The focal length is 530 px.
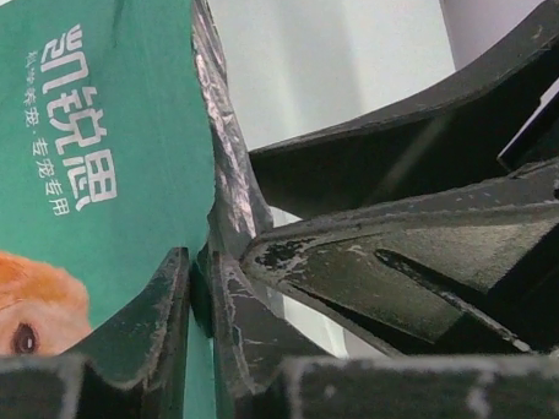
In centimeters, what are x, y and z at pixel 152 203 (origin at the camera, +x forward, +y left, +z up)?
(16.2, 4.0, 0.2)

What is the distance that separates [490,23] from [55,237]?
914mm

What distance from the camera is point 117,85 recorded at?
16.6 centimetres

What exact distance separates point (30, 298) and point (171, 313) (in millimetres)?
115

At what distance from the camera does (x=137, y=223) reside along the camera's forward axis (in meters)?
0.166

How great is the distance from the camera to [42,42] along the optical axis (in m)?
0.176

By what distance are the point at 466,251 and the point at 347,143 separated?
0.054 metres

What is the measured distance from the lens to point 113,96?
0.547 feet

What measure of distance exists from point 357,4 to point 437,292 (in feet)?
2.270

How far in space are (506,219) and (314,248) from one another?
0.151 ft

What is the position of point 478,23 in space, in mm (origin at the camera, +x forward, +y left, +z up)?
(935, -333, 315)

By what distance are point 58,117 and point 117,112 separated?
0.025 metres

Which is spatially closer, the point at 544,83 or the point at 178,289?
the point at 178,289

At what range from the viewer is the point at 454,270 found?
0.148m

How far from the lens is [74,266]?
180mm

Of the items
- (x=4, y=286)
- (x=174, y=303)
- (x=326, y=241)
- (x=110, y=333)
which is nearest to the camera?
(x=110, y=333)

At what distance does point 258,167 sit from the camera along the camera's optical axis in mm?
178

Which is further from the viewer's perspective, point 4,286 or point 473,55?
point 473,55

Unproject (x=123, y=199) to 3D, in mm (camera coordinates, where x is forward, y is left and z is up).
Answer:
(169, 52, 3)

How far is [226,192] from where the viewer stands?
0.146 metres

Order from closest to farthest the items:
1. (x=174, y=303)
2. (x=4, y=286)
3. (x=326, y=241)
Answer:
(x=174, y=303)
(x=326, y=241)
(x=4, y=286)

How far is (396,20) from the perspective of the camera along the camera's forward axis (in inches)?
32.06

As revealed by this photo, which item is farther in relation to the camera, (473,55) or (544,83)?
(473,55)
